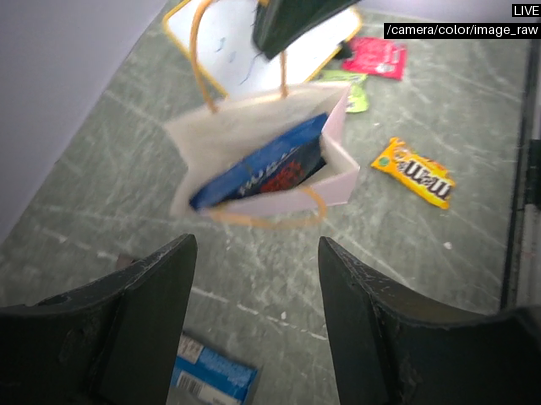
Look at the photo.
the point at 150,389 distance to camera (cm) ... 9.6
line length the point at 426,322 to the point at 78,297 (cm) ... 7.5
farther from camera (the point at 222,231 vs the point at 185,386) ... point at 222,231
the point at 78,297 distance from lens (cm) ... 7.6
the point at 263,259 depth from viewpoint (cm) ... 46.6
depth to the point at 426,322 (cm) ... 6.1
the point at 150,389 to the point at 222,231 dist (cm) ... 39.3
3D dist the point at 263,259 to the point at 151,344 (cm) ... 37.3
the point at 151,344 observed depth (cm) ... 9.6
